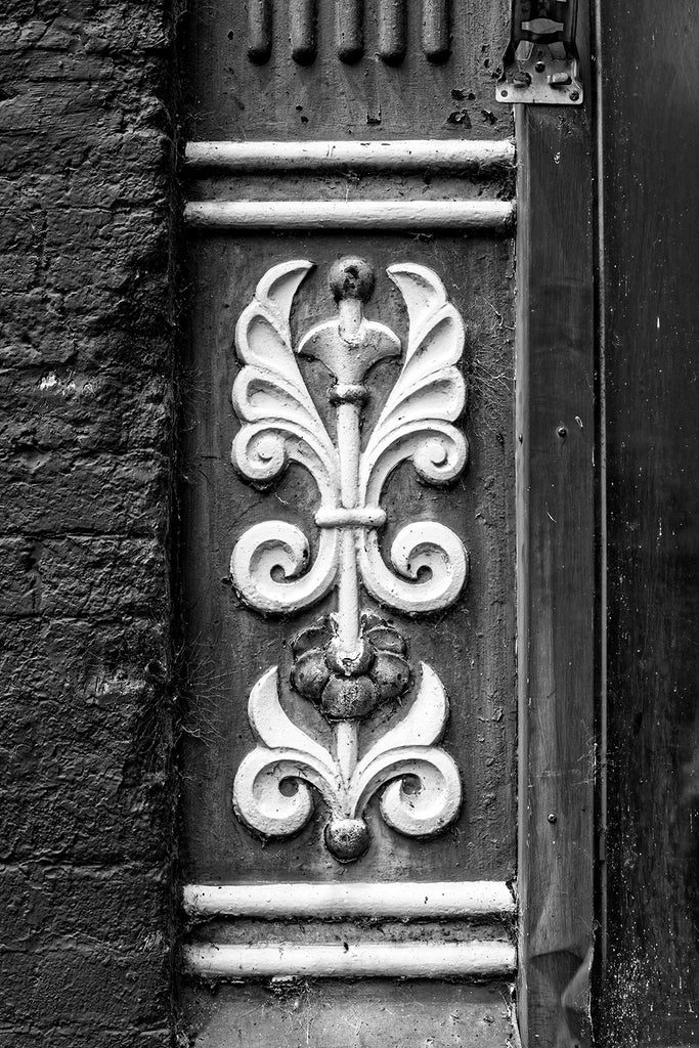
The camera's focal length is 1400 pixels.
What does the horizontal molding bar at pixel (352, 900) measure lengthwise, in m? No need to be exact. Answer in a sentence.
Measured along its longest side, the horizontal molding bar at pixel (352, 900) is about 0.3 meters.
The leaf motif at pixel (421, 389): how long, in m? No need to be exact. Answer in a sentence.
Based on the photo, the length of the leaf motif at pixel (421, 389) is estimated at 0.2 meters.
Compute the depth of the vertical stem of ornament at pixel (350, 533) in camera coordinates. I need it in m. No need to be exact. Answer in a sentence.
In camera coordinates, the vertical stem of ornament at pixel (350, 533) has a depth of 1.3 meters.
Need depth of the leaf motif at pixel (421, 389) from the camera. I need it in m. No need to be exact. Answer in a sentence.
The camera depth at the leaf motif at pixel (421, 389) is 1.3 meters.
